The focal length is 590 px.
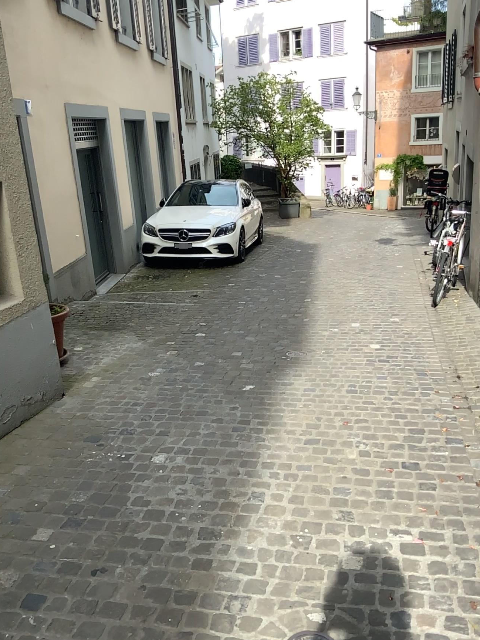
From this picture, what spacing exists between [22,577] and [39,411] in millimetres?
1753

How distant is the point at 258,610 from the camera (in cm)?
212

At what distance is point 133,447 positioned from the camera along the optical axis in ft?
11.1

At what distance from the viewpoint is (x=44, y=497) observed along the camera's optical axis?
2.89 m

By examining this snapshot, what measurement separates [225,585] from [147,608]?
0.97ft

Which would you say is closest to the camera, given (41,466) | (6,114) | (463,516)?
(463,516)

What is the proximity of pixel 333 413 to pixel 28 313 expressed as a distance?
209 cm

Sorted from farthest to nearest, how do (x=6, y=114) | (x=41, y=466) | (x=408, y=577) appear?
(x=6, y=114), (x=41, y=466), (x=408, y=577)

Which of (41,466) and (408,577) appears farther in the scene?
(41,466)

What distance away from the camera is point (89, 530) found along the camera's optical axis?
8.57 ft

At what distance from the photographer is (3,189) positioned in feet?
11.8

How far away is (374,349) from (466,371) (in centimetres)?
85

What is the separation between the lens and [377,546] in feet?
7.97

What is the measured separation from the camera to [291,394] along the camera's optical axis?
4.11 meters

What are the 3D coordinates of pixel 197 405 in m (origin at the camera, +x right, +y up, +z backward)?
(-0.28, -0.57, -3.96)

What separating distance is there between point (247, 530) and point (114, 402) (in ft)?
5.79

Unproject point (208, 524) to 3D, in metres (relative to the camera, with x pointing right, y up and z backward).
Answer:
(-0.14, -0.90, -2.62)

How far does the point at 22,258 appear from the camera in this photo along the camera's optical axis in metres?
3.84

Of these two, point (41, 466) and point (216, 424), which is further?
point (216, 424)

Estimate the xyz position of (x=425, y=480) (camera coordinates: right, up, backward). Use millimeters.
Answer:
(914, -793, -2920)

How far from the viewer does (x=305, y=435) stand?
345 centimetres

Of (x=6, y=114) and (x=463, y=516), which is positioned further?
(x=6, y=114)

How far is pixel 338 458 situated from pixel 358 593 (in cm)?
103
